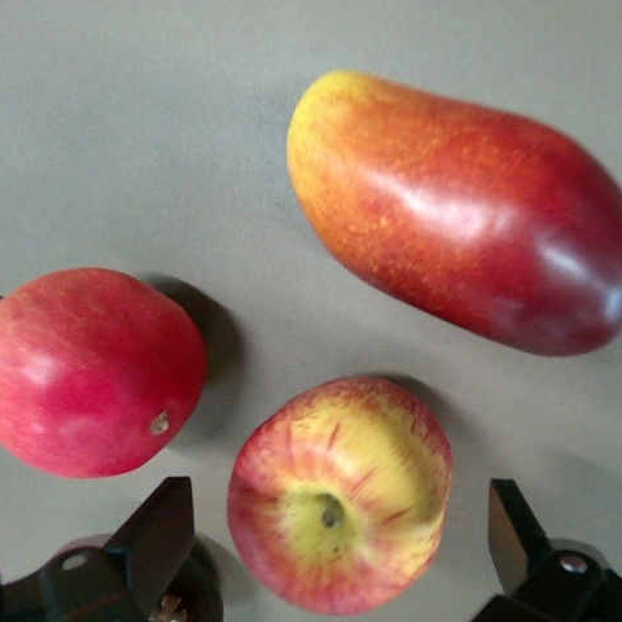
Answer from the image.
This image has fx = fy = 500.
Query: Gripper-frame vertical error to the apple near x=337, y=498, in inches?
Result: up: 0.4
